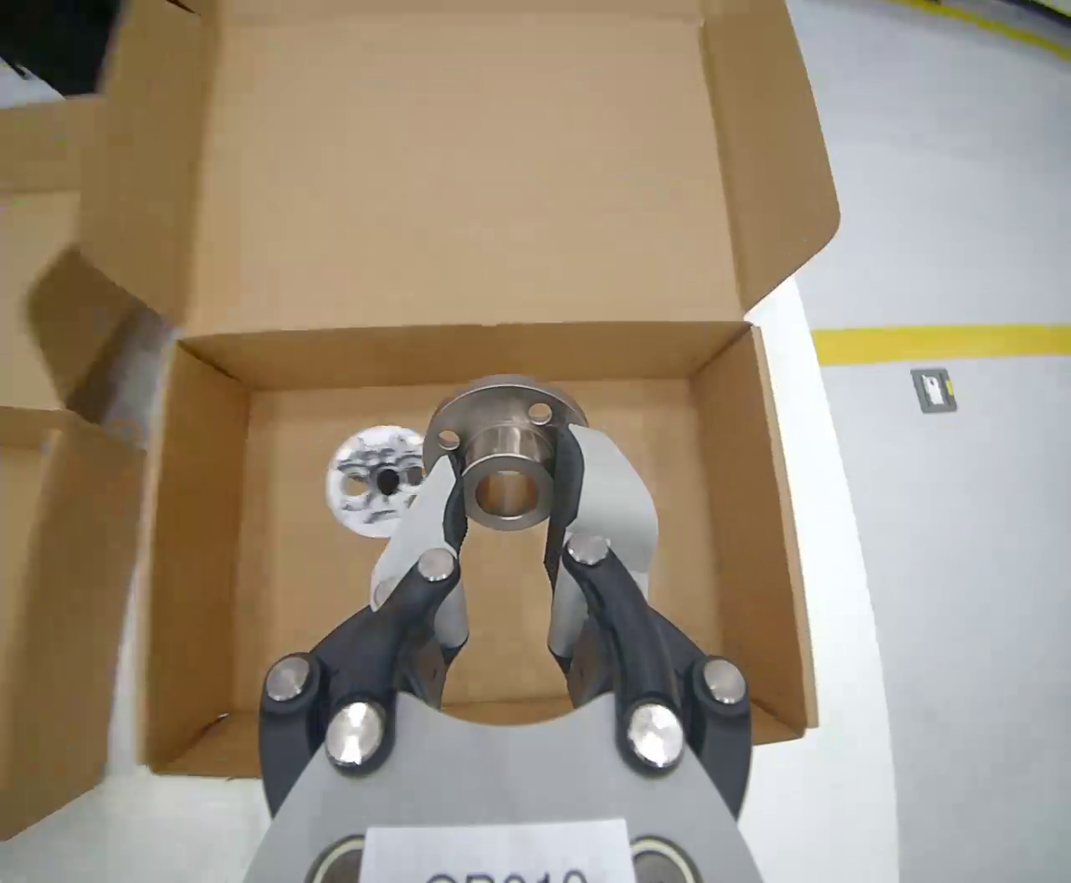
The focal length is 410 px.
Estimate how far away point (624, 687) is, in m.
0.061
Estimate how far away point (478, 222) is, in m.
0.229
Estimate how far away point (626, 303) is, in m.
0.221
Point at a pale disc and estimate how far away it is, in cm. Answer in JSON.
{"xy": [372, 490], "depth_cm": 20.4}
